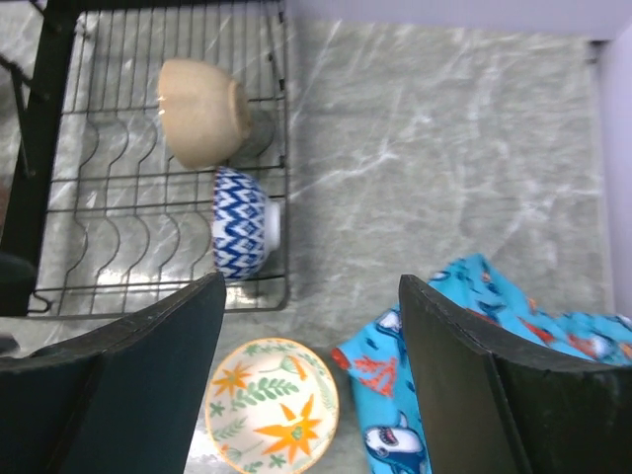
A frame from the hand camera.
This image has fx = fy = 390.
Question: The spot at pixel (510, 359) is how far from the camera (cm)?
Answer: Approx. 6.8 cm.

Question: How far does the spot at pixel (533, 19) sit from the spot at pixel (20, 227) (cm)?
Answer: Approx. 65.4 cm.

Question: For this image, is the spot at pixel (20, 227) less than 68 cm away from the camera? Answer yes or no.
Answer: Yes.

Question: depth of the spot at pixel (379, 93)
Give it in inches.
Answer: Approx. 19.3 in.

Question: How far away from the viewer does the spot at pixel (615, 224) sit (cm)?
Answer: Approx. 44.1 cm.

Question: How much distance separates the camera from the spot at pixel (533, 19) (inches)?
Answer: Approx. 19.3 in.

